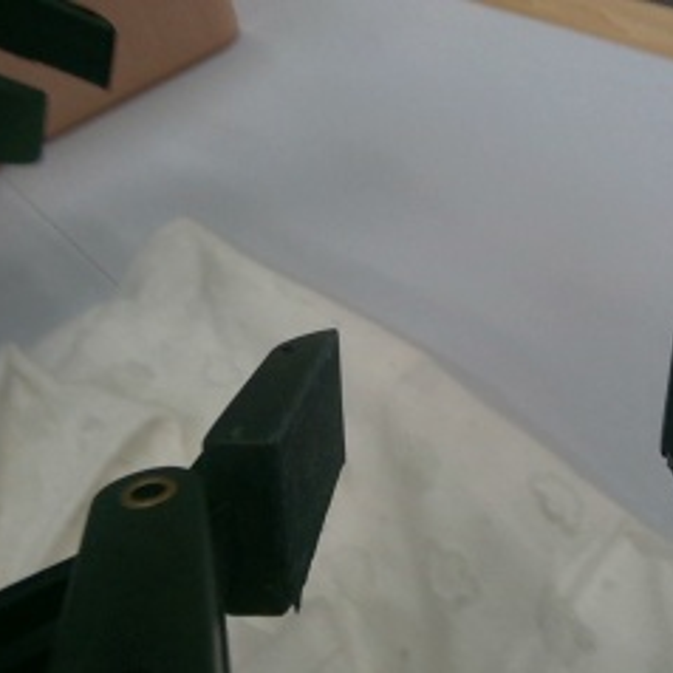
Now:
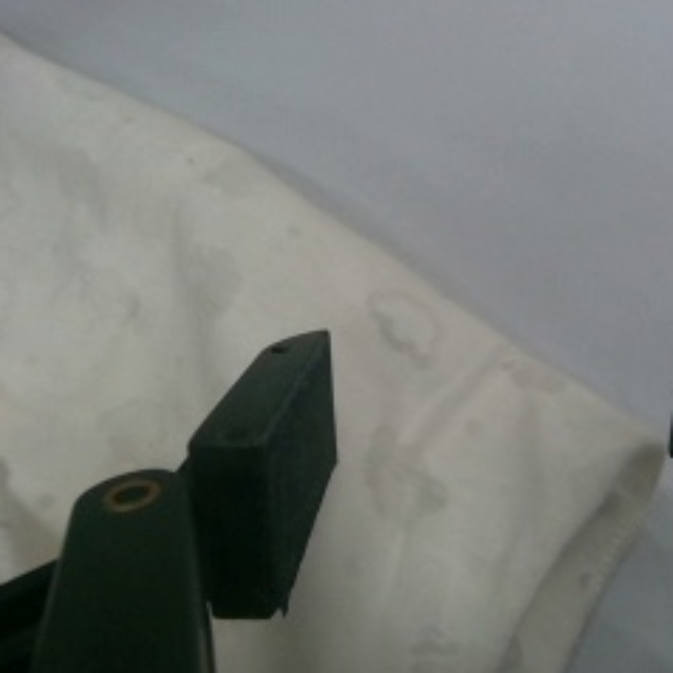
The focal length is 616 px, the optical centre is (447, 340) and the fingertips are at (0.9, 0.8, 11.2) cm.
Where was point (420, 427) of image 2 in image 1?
[573, 589]
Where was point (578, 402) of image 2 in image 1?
out of view
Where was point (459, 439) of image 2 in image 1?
[599, 594]
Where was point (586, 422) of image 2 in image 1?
out of view
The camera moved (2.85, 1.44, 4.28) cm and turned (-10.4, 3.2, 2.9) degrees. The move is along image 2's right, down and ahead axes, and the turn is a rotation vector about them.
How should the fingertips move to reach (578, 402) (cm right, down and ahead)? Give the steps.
In image 1: out of view, so can't triangulate
Estimated depth ≈ 10.1 cm
Right of the camera = (x − centre x) × depth / focal length = (578 − 447) × 10.1 / 616 = 2.1 cm
Down from the camera = (y − centre y) × depth / focal length = (402 − 340) × 10.1 / 616 = 1.0 cm
From the fingertips = (right, down, depth) − fingertips = (2.1, 1.0, 10.1) − (0.9, 0.8, 11.2) = (1.2, 0.2, -1.1) cm
Between the fingers? yes
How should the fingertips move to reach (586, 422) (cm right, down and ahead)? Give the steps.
In image 1: out of view, so can't triangulate
Estimated depth ≈ 9.8 cm
Right of the camera = (x − centre x) × depth / focal length = (586 − 447) × 9.8 / 616 = 2.2 cm
Down from the camera = (y − centre y) × depth / focal length = (422 − 340) × 9.8 / 616 = 1.3 cm
From the fingertips = (right, down, depth) − fingertips = (2.2, 1.3, 9.8) − (0.9, 0.8, 11.2) = (1.3, 0.5, -1.4) cm
Between the fingers? yes
